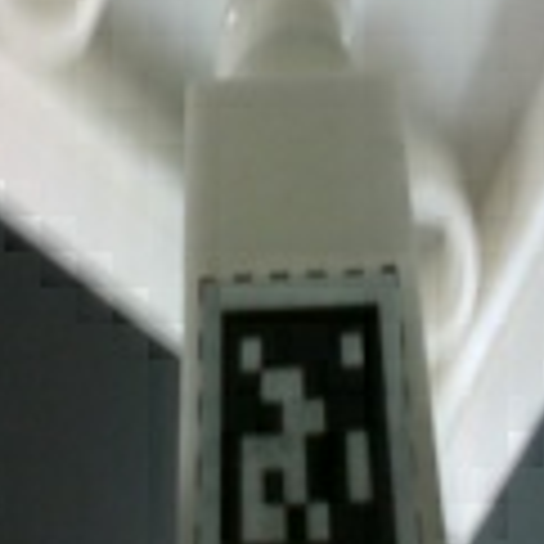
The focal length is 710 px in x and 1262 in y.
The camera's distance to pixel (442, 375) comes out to 0.222 m.
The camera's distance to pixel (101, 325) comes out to 0.258 m.
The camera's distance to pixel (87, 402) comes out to 0.270 m.
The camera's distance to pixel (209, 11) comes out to 0.216 m.
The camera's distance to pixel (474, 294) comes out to 0.213 m.
